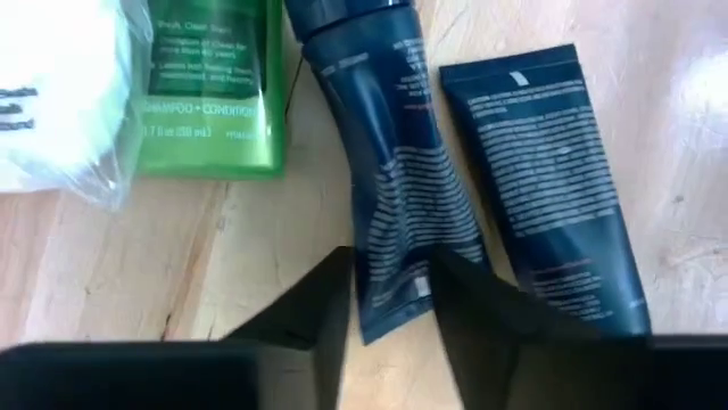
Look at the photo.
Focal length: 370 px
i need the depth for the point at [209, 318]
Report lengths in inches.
The camera is 4 in from the point at [209, 318].
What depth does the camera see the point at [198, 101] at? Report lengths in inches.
Close to 3 in.
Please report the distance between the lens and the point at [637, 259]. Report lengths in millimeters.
Estimated at 121 mm.
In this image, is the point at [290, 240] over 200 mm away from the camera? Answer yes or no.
No
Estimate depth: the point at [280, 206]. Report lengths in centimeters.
Roughly 11 cm.
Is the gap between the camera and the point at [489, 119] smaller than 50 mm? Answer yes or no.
No
